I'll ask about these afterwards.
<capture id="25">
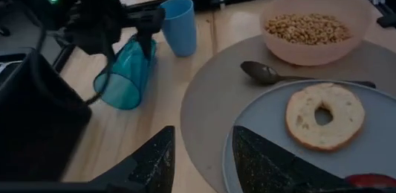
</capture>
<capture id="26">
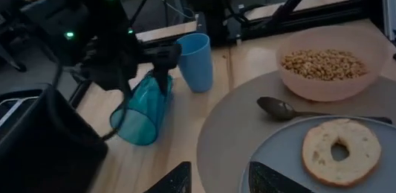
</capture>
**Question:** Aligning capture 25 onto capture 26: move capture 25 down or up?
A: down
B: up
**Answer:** A

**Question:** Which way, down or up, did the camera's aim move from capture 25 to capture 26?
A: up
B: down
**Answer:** A

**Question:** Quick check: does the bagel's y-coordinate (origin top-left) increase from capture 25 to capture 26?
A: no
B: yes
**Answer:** B

